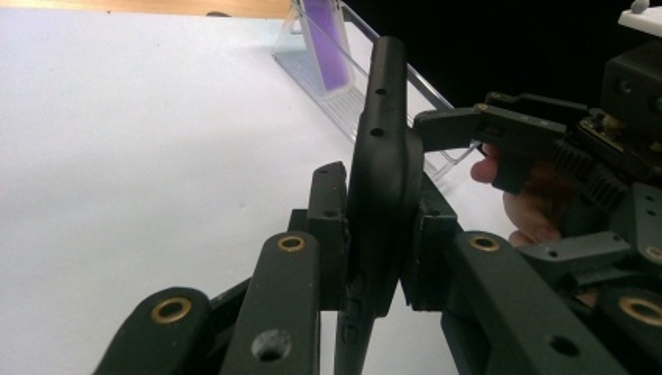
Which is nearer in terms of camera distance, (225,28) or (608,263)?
(608,263)

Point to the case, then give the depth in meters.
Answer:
[380,180], 0.079 meters

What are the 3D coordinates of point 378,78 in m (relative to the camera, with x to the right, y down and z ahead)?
(0.015, -0.033, 0.104)

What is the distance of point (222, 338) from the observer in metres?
0.06

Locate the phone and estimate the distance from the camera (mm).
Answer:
[328, 42], 400 mm

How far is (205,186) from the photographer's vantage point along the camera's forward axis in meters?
0.27

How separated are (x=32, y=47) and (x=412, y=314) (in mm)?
380

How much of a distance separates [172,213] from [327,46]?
268 millimetres

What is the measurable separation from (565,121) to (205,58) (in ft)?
1.08

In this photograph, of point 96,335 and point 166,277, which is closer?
point 96,335

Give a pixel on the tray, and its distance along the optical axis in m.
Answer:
(302,74), 0.424 m

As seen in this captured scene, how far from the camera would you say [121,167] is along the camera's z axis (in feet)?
0.80

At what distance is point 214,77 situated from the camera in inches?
13.71

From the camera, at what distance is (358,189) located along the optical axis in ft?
0.27

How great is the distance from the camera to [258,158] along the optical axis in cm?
30.9

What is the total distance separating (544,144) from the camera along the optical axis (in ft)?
0.61

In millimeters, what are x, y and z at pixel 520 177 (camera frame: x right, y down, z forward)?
(119, -6, 209)

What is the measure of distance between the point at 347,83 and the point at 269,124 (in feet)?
0.51

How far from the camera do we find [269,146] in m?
0.33

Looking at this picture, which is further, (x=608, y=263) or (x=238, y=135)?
(x=238, y=135)
